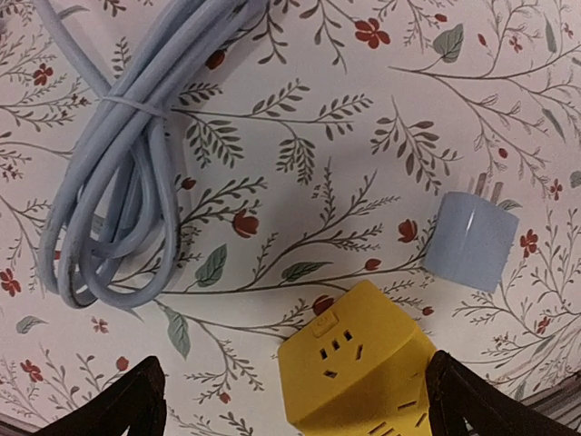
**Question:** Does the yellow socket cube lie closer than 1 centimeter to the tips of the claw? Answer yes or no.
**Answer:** No

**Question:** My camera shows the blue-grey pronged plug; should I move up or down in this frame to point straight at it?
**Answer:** Up

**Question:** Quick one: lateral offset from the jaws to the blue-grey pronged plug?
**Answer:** Right by 8.4 centimeters

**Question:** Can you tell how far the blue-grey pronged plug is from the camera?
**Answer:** 12.8 centimeters

